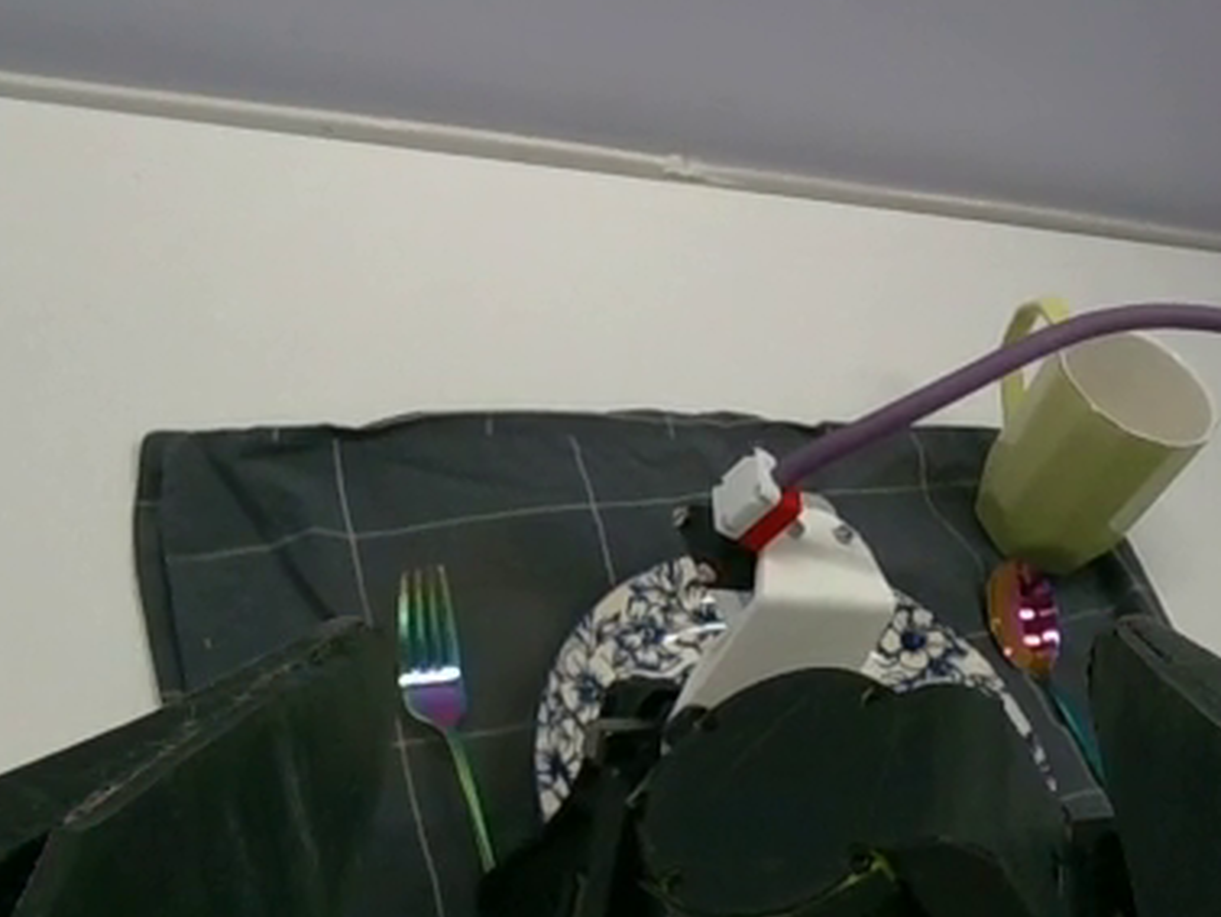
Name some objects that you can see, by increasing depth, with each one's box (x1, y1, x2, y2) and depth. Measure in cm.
light green mug: [978, 298, 1218, 574], 55.9 cm
iridescent spoon: [985, 561, 1104, 781], 58.8 cm

